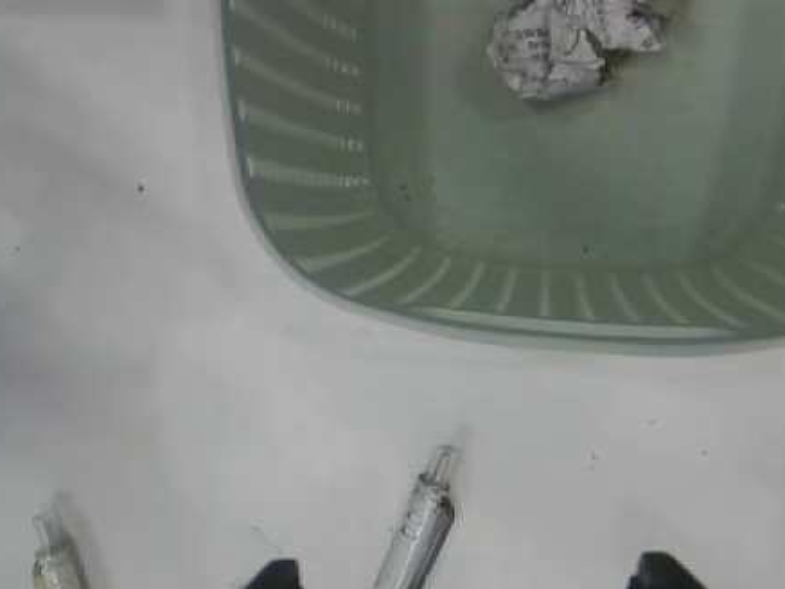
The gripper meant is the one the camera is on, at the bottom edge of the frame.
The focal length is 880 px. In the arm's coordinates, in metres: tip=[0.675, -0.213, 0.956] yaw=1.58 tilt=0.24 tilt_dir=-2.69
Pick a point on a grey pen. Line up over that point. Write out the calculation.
Grey pen: pixel (426, 521)
Where the gripper would land: (504, 372)
Gap right in the image ≈ -0.023 m
Gap up in the image ≈ -0.047 m
Image right, in the arm's axes = (cos(yaw), sin(yaw)) = (cos(1.58), sin(1.58)) = (-0.009, 1.000)
Image up, in the arm's axes = (-sin(yaw), cos(yaw)) = (-1.000, -0.009)
Move = gap right · image right + gap up · image up = -0.023 · (-0.009, 1.000) + (-0.047) · (-1.000, -0.009) = (0.047, -0.023) m
New position = tip + move = (0.675, -0.213) + (0.047, -0.023) = (0.722, -0.236) m
Length of the move = √(0.047² + (-0.023)²) = 0.052 m
Lined up before moving (within 0.02 m)? 0.052 ≥ 0.02, so no
